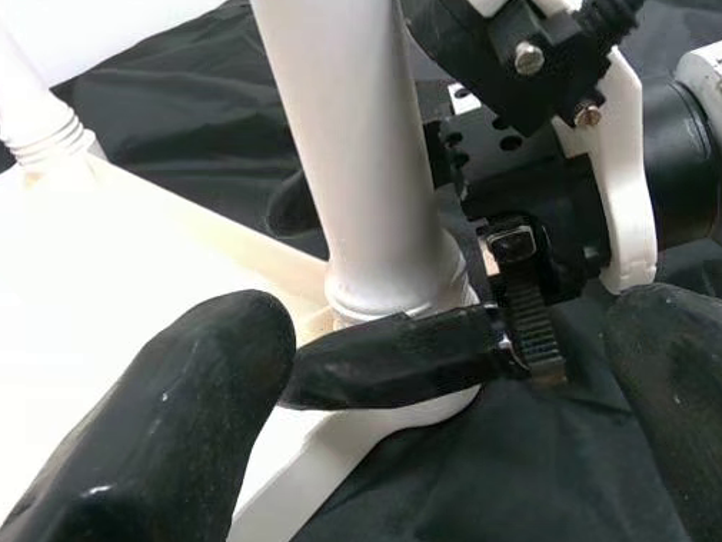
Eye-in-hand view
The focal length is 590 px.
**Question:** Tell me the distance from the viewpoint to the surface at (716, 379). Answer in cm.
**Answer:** Approx. 7 cm.

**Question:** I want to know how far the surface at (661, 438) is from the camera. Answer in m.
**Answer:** Approx. 0.08 m.

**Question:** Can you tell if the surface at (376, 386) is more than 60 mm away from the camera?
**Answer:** Yes.

